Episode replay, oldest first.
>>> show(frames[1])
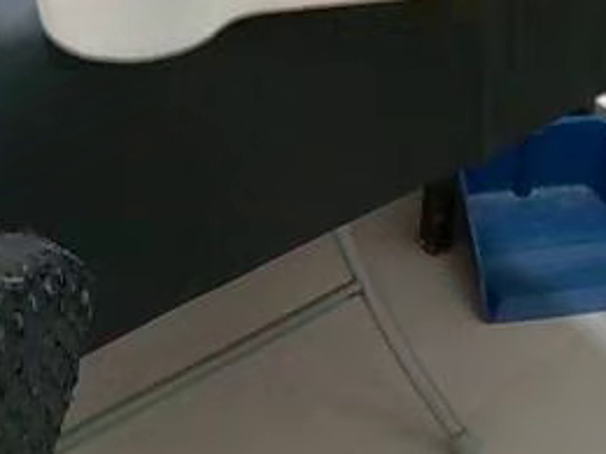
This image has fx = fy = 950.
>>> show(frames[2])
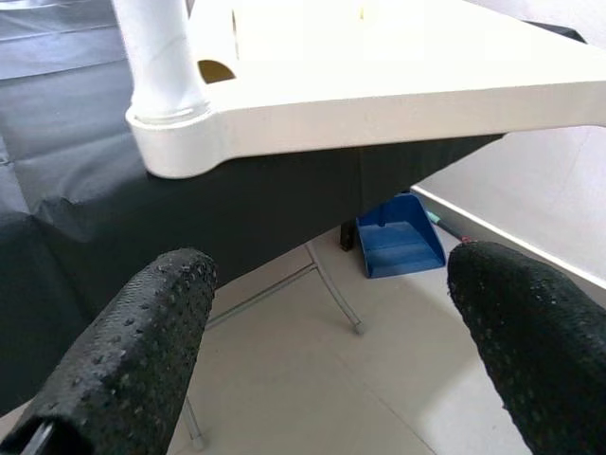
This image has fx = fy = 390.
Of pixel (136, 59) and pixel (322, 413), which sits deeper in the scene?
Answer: pixel (322, 413)
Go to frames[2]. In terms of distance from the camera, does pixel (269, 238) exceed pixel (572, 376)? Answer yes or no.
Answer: yes
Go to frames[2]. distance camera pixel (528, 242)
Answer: approximately 1.050 m
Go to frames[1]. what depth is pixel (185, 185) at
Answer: approximately 0.326 m
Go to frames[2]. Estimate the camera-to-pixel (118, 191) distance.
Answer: approximately 0.266 m
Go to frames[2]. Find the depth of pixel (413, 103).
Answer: approximately 0.257 m
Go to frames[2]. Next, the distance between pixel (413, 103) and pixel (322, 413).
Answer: approximately 0.762 m
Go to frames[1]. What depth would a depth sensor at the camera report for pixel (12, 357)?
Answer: approximately 0.082 m
